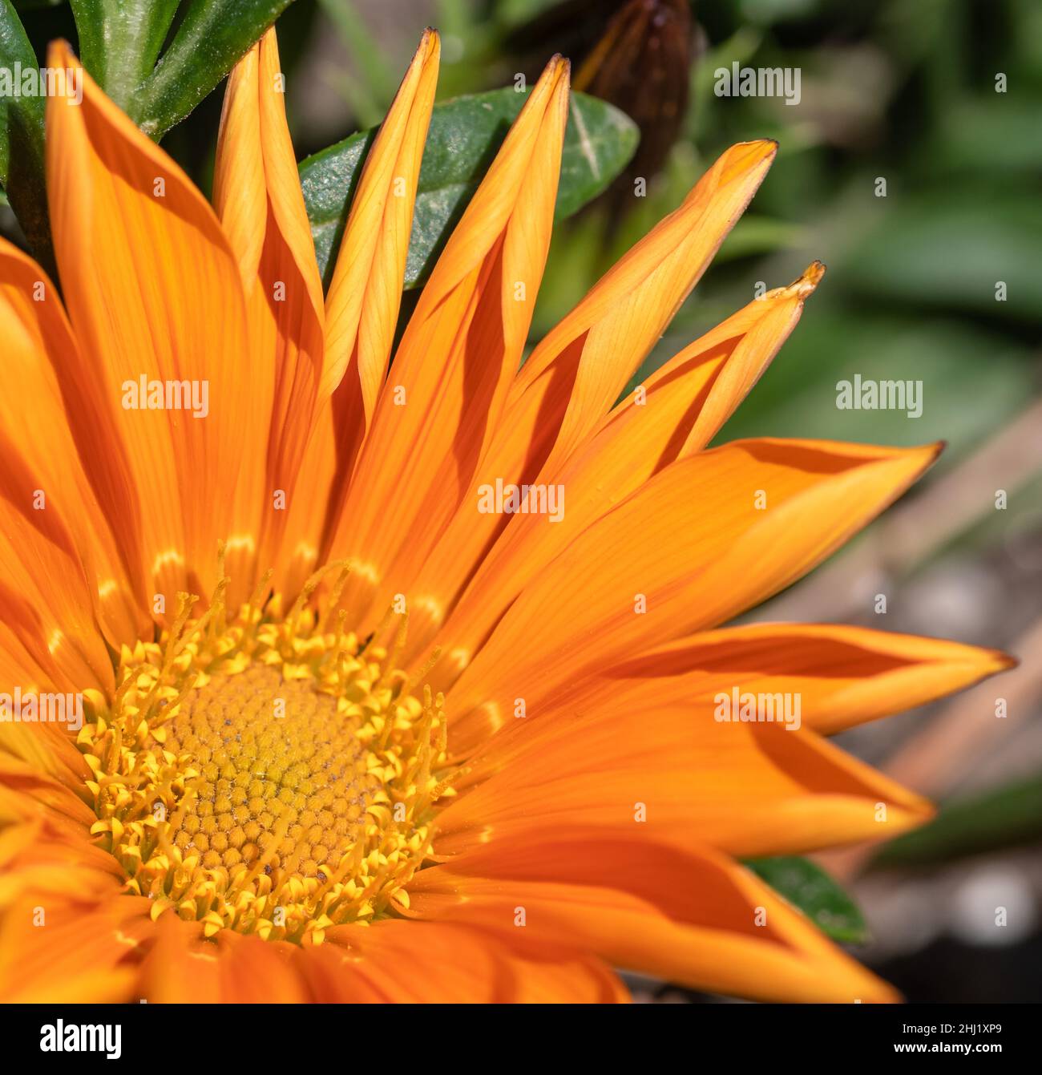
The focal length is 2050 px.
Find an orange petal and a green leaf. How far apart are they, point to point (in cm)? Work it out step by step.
Orange petal: at (270, 302), depth ≈ 11.1 cm
Green leaf: at (465, 169), depth ≈ 11.4 cm
Gap in the image plane ≈ 1.3 cm
Depth gap = 11.4 - 11.1 = 0.3 cm
Straight-line distance = sqrt(gap in the image plane^2 + depth gap^2) = sqrt(1.3^2 + 0.3^2) = 1.3 cm
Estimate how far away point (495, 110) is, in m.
0.115
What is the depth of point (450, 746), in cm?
12.3
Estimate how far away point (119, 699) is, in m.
0.116
